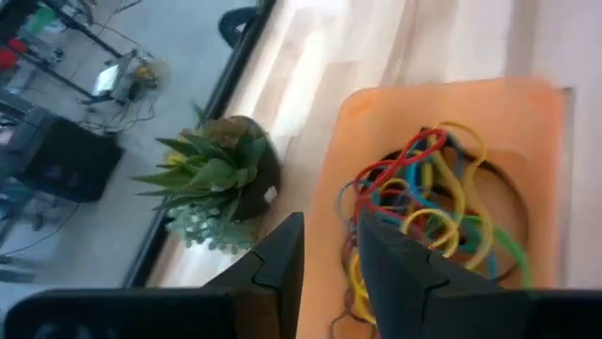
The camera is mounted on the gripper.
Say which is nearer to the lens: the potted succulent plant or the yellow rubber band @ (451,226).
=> yellow rubber band
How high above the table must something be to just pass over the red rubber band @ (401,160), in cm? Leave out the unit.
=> 5.3
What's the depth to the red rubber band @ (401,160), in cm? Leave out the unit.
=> 19.7
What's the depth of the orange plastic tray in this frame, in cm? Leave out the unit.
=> 18.1
